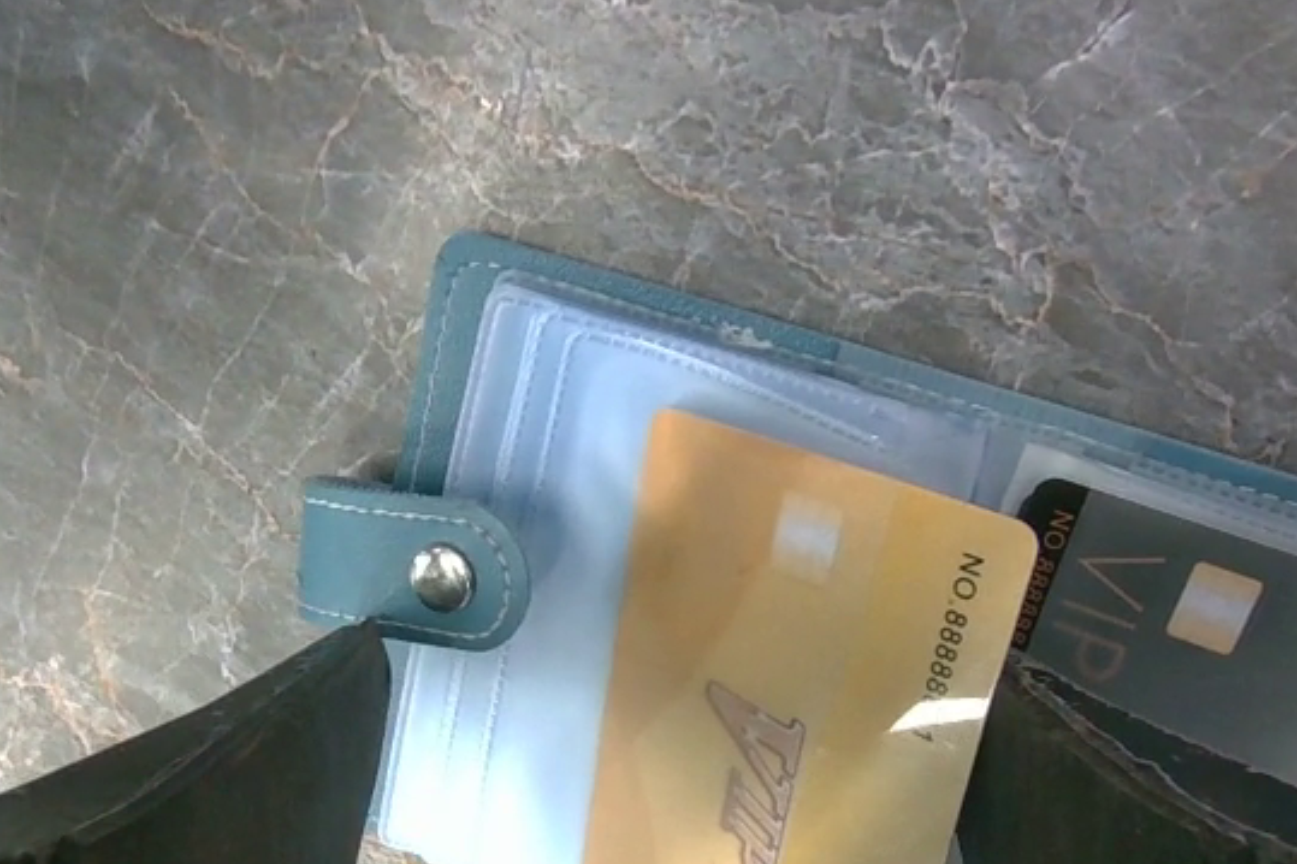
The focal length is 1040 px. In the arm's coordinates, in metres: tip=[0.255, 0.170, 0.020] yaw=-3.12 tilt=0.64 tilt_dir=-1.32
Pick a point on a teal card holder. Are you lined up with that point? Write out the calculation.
Teal card holder: at (480, 309)
Going straight down, the gripper lands at: (655, 644)
Gap right in the picture ≈ -0.028 m
Gap up in the picture ≈ 0.047 m
Picture right, in the arm's axes = (cos(yaw), sin(yaw)) = (cos(-3.12), sin(-3.12)) = (-1.000, -0.022)
Picture up, in the arm's axes = (-sin(yaw), cos(yaw)) = (0.022, -1.000)
Move = gap right · picture right + gap up · picture up = -0.028 · (-1.000, -0.022) + 0.047 · (0.022, -1.000) = (0.029, -0.046) m
Goal = tip + move = (0.255, 0.170) + (0.029, -0.046) = (0.284, 0.124) m
Length of the move = √(0.029² + (-0.046)²) = 0.054 m
Lined up (within 0.02 m)? 0.054 ≥ 0.02, so no
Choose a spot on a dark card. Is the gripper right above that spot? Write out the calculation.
Dark card: at (1266, 634)
Going straight down, the gripper lands at: (655, 644)
Gap right in the picture ≈ 0.083 m
Gap up in the picture ≈ 0.004 m
Picture right, in the arm's axes = (cos(yaw), sin(yaw)) = (cos(-3.12), sin(-3.12)) = (-1.000, -0.022)
Picture up, in the arm's axes = (-sin(yaw), cos(yaw)) = (0.022, -1.000)
Move = gap right · picture right + gap up · picture up = 0.083 · (-1.000, -0.022) + 0.004 · (0.022, -1.000) = (-0.083, -0.006) m
Goal = tip + move = (0.255, 0.170) + (-0.083, -0.006) = (0.172, 0.164) m
Length of the move = √((-0.083)² + (-0.006)²) = 0.083 m
Lined up (within 0.02 m)? 0.083 ≥ 0.02, so no
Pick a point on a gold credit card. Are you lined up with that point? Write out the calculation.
Gold credit card: at (783, 718)
Going straight down, the gripper lands at: (655, 644)
Gap right in the picture ≈ 0.019 m
Gap up in the picture ≈ -0.004 m
Picture right, in the arm's axes = (cos(yaw), sin(yaw)) = (cos(-3.12), sin(-3.12)) = (-1.000, -0.022)
Picture up, in the arm's axes = (-sin(yaw), cos(yaw)) = (0.022, -1.000)
Move = gap right · picture right + gap up · picture up = 0.019 · (-1.000, -0.022) + (-0.004) · (0.022, -1.000) = (-0.019, 0.004) m
Goal = tip + move = (0.255, 0.170) + (-0.019, 0.004) = (0.236, 0.174) m
Length of the move = √((-0.019)² + 0.004²) = 0.019 m
Lined up (within 0.02 m)? 0.019 < 0.02, so yes
